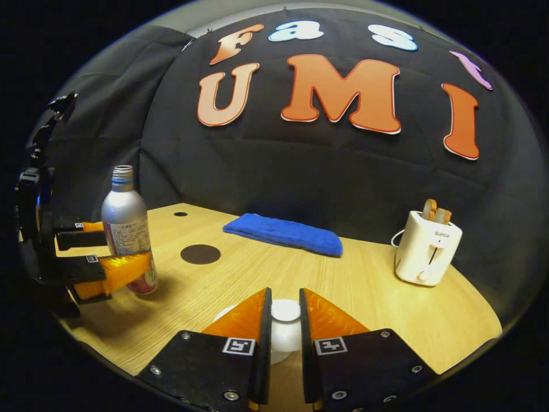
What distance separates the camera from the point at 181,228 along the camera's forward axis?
1.738 ft

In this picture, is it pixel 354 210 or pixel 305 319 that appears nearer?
pixel 305 319

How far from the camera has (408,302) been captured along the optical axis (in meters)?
0.243

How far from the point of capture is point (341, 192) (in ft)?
1.756

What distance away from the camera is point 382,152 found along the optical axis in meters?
0.439

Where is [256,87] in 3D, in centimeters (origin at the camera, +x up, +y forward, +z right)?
(48.1, 51.8, -7.1)

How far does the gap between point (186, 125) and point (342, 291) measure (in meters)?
0.871

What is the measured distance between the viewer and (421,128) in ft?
1.141

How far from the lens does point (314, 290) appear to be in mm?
312

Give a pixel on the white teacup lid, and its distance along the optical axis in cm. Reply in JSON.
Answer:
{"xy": [285, 313], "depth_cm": 10.8}

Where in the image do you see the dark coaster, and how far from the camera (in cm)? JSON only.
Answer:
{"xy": [200, 254], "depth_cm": 39.6}

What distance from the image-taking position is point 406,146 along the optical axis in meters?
0.396

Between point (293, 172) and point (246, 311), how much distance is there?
0.520 meters

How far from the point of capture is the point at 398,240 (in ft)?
1.694

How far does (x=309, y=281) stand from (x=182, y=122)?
847 millimetres

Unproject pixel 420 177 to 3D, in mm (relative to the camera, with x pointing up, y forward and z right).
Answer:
(101, 404, 427)

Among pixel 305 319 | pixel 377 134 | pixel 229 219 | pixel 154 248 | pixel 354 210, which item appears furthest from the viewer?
pixel 229 219

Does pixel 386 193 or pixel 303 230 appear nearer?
pixel 386 193

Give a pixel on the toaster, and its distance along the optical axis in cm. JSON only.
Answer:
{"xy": [426, 248], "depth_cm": 27.4}

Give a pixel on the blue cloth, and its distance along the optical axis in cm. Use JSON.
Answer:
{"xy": [284, 233], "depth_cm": 53.5}

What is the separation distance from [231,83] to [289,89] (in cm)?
24.5

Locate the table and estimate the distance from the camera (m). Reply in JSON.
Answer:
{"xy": [373, 303], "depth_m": 0.262}
